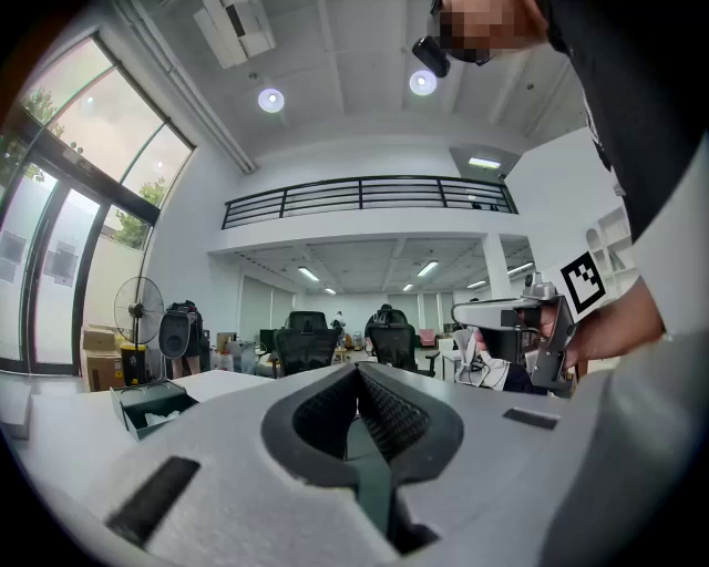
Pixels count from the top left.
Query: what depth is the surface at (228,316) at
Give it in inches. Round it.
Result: Roughly 139 inches.
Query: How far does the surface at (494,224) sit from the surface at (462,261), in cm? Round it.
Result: roughly 224 centimetres
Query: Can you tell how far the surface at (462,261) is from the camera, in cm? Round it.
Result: Its depth is about 453 centimetres.
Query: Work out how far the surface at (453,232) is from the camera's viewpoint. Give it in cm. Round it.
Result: That's 252 centimetres.
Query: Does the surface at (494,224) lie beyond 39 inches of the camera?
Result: Yes
